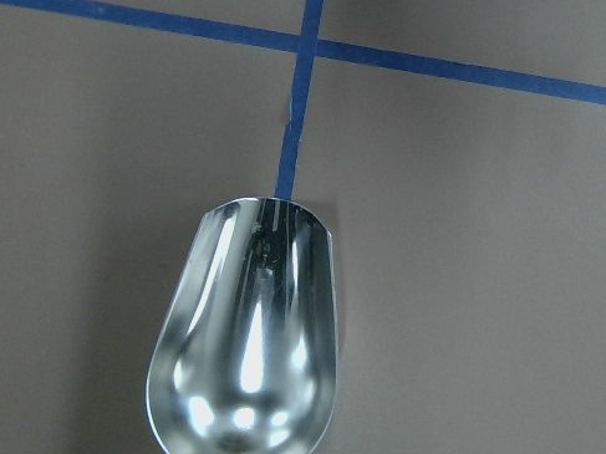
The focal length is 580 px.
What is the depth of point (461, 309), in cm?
33.7
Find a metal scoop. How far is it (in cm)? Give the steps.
Position in the image: (240, 386)
Opposite edges: (154, 350), (336, 350)
Size in the image = 336 − 154 = 182 px
Physical size ≈ 9.6 cm
Depth = focal length × physical size / size in the image = 580 × 9.6 / 182 = 30.6 cm
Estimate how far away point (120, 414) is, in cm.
33.4
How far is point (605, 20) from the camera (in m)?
0.332
